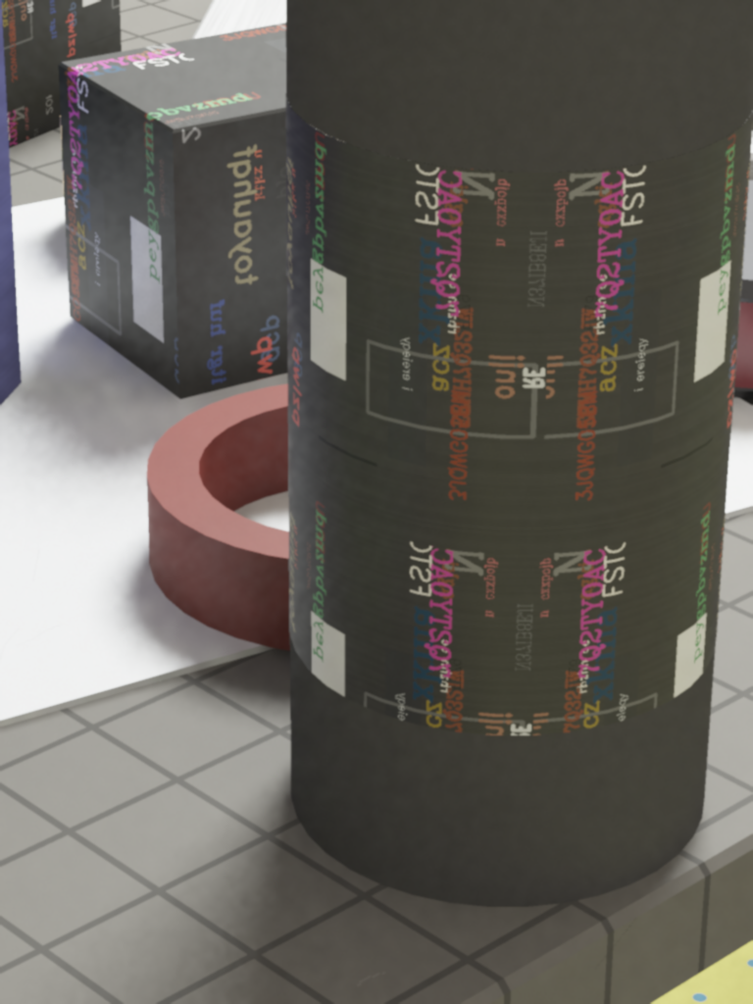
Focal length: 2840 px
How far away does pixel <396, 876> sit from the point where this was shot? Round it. ~22 inches
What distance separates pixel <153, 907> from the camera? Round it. ~22 inches
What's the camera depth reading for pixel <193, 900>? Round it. ~22 inches
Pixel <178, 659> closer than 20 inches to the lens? no
